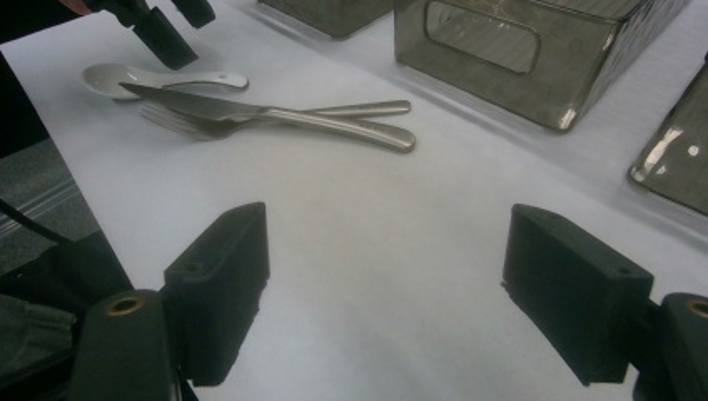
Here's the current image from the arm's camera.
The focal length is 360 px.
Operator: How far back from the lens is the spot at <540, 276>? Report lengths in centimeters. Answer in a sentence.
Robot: In this image, the depth of the spot at <540, 276> is roughly 8.7 cm.
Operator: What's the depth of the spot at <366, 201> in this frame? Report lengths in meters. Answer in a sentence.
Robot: The spot at <366, 201> is at a depth of 0.221 m.
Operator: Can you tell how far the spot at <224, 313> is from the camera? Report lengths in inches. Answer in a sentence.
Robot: In camera coordinates, the spot at <224, 313> has a depth of 2.8 in.
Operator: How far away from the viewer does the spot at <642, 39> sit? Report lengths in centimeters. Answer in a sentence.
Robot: The spot at <642, 39> lies at roughly 24.8 cm from the camera.
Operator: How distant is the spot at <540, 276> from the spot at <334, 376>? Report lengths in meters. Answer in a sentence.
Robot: The straight-line distance between the spot at <334, 376> and the spot at <540, 276> is 0.110 m.
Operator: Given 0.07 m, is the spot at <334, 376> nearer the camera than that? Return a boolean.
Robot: false
